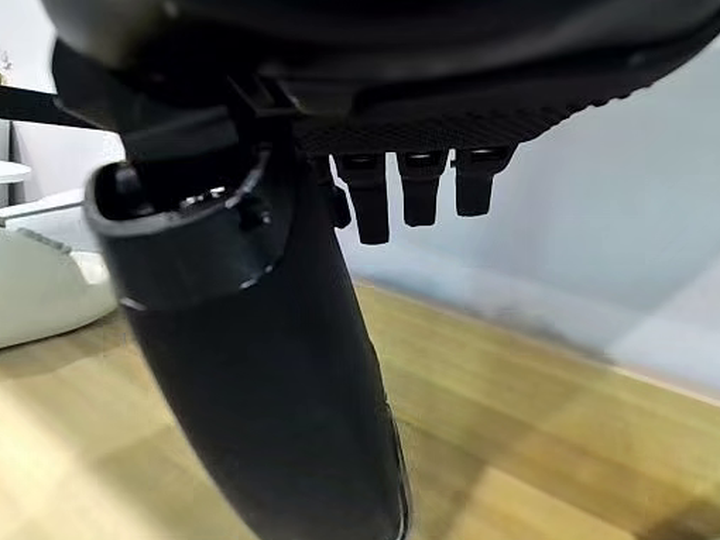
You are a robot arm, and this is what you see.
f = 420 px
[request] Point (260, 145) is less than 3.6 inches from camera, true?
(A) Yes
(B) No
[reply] A
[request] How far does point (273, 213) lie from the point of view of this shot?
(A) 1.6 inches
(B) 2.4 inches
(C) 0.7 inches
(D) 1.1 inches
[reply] B
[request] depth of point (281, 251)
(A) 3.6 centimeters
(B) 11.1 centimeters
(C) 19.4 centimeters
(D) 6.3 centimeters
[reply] D
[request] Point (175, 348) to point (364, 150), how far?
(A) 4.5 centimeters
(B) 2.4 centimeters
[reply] A
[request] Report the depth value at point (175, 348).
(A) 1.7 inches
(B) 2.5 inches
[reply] B
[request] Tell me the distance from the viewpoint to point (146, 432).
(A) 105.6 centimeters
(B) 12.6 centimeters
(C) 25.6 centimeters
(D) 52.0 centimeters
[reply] C
